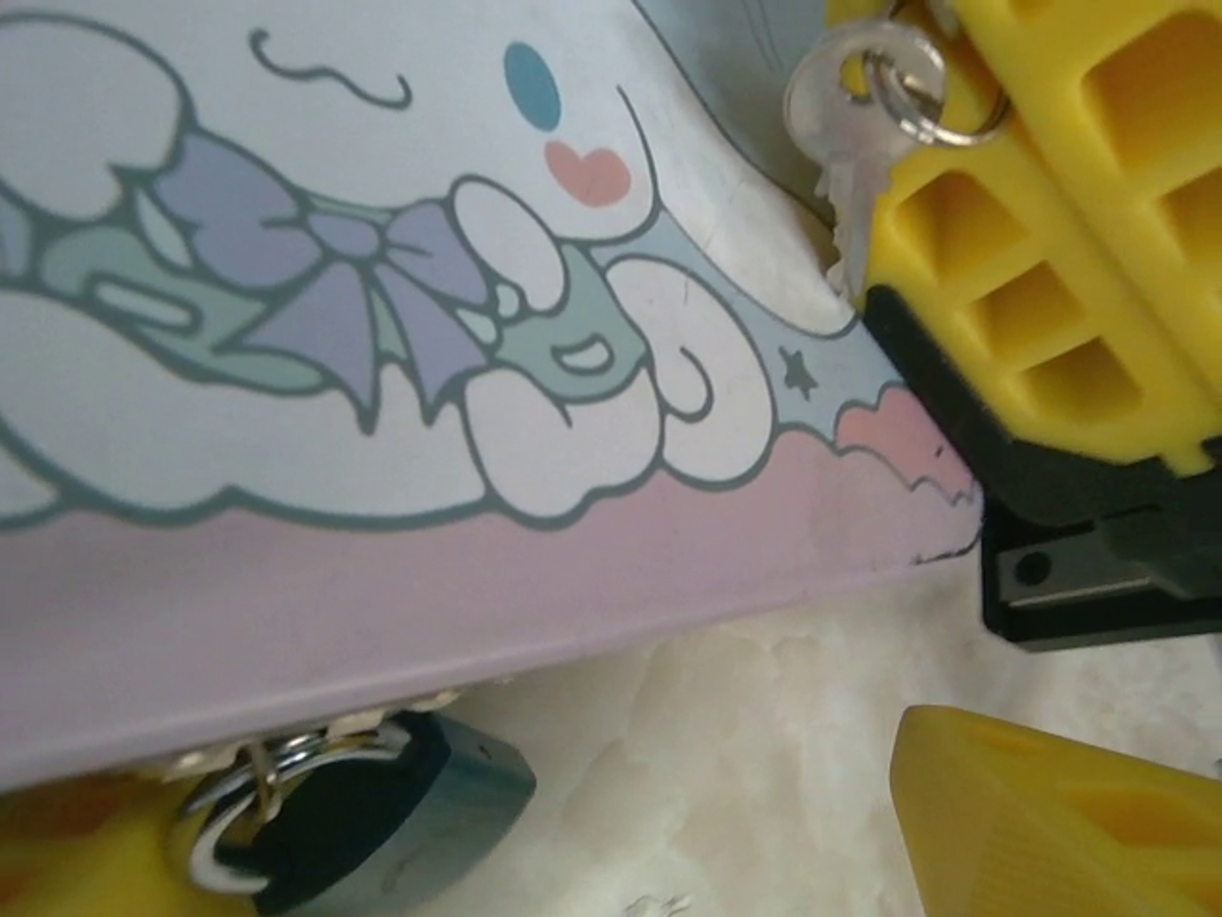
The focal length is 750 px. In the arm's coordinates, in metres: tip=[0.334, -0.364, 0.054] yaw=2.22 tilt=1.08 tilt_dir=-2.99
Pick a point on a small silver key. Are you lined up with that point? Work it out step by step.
Small silver key: at (846, 132)
Going straight down, the gripper lands at: (524, 746)
Gap right in the image ≈ -0.014 m, after correcting for the viewing angle (in raw pixels, the point is right of the landing spot)
Gap up in the image ≈ 0.052 m
Image right, in the arm's axes = (cos(yaw), sin(yaw)) = (cos(2.22), sin(2.22)) = (-0.605, 0.797)
Image up, in the arm's axes = (-sin(yaw), cos(yaw)) = (-0.797, -0.605)
Move = gap right × image right + gap up × image up = -0.014 × (-0.605, 0.797) + 0.052 × (-0.797, -0.605) = (-0.033, -0.043) m
Goal = tip + move = (0.334, -0.364) + (-0.033, -0.043) = (0.301, -0.407) m
Distance to move = √((-0.033)² + (-0.043)²) = 0.054 m
Lined up (within 0.02 m)? 0.054 ≥ 0.02, so no
